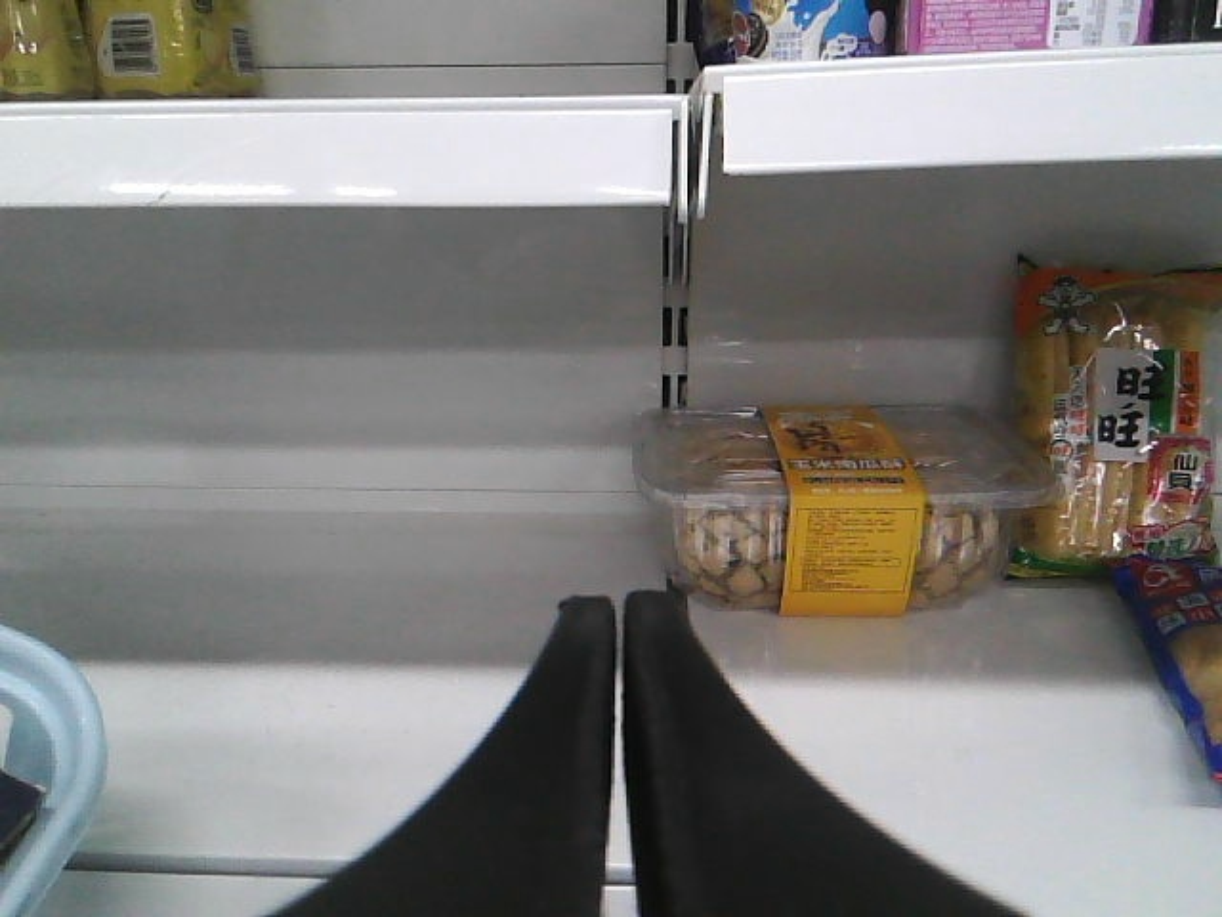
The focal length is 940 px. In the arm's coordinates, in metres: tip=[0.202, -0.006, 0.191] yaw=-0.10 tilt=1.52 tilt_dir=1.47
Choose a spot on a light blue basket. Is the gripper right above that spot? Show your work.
Light blue basket: at (58, 740)
Spot straight below the gripper: below the image
Error right in the image ≈ -0.195 m
Error up in the image ≈ 0.170 m
Image right, in the arm's axes = (cos(yaw), sin(yaw)) = (cos(-0.10), sin(-0.10)) = (0.995, -0.100)
Image up, in the arm's axes = (-sin(yaw), cos(yaw)) = (0.100, 0.995)
Move = error right × image right + error up × image up = -0.195 × (0.995, -0.100) + 0.170 × (0.100, 0.995) = (-0.177, 0.189) m
New position = tip + move = (0.202, -0.006) + (-0.177, 0.189) = (0.025, 0.183) m
Length of the move = √((-0.177)² + 0.189²) = 0.259 m
Lined up (within 0.02 m)? 0.259 ≥ 0.02, so no
